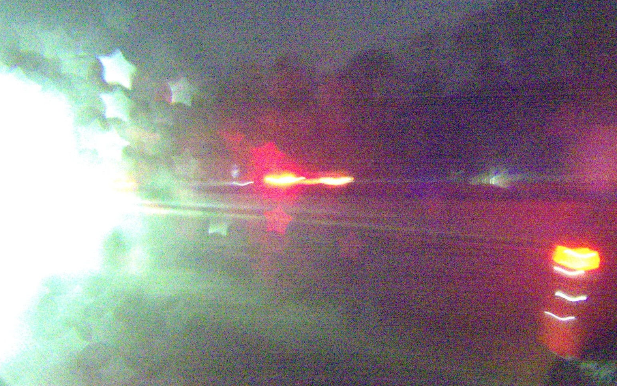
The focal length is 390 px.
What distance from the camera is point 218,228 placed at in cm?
1261

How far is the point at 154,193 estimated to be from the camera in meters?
21.9

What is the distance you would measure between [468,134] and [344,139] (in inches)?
703

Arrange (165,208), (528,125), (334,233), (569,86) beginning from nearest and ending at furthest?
(334,233)
(165,208)
(528,125)
(569,86)

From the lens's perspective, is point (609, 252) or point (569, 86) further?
point (569, 86)

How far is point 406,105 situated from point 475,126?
692 inches

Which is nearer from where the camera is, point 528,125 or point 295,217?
point 295,217

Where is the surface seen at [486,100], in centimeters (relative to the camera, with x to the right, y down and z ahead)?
(2274, -1147, 5068)

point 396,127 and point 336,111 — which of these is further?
point 336,111

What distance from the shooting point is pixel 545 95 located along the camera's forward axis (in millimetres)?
46444

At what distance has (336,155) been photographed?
167ft

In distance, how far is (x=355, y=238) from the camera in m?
10.1

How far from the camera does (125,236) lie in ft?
36.7

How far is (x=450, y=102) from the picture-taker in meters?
53.6

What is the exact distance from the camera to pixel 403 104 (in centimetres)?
5820

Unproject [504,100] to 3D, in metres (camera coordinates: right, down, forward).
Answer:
(24.35, -11.18, 49.29)

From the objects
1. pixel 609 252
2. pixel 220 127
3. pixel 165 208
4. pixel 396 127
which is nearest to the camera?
pixel 609 252

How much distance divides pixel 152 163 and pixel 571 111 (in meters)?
66.5

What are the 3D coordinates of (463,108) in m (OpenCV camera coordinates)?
(20.56, -10.99, 52.53)

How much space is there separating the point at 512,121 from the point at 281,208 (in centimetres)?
3110

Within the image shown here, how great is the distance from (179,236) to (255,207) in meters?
4.78

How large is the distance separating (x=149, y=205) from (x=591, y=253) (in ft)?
70.0

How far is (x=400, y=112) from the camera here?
58524 millimetres
